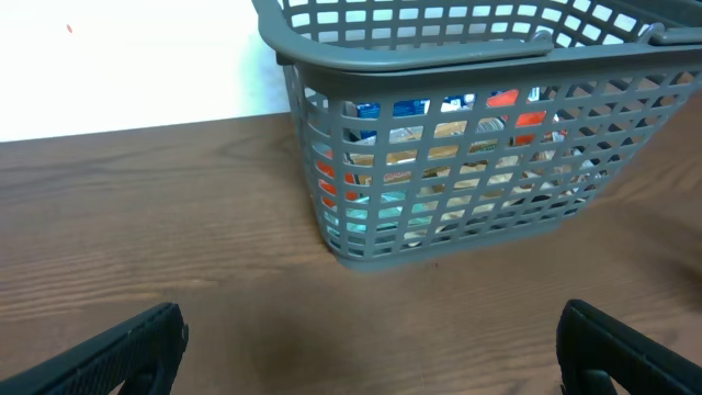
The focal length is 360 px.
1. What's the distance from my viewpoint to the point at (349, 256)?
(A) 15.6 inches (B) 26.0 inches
(A) 15.6 inches
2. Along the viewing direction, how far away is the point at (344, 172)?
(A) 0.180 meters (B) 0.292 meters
(B) 0.292 meters
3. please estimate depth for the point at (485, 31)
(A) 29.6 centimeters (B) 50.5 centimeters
(B) 50.5 centimeters
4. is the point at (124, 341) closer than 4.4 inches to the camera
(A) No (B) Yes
(B) Yes
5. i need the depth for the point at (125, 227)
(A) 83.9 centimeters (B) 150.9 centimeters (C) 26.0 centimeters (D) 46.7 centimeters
(D) 46.7 centimeters
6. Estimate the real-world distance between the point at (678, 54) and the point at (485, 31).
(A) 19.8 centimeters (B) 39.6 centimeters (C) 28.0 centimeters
(C) 28.0 centimeters
